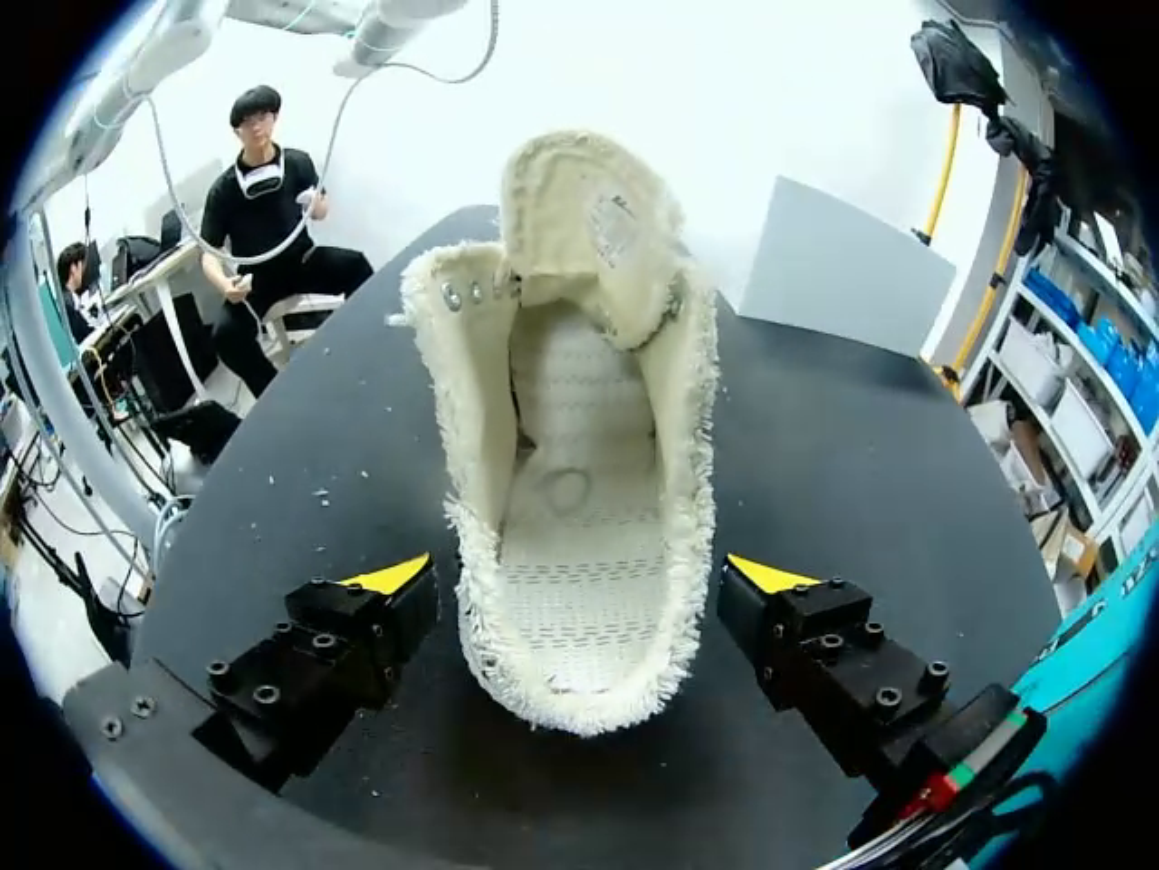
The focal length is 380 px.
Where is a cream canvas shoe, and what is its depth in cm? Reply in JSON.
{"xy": [574, 546], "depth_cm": 14.1}
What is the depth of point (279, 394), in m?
0.201
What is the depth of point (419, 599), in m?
0.090
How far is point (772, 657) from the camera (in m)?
0.068
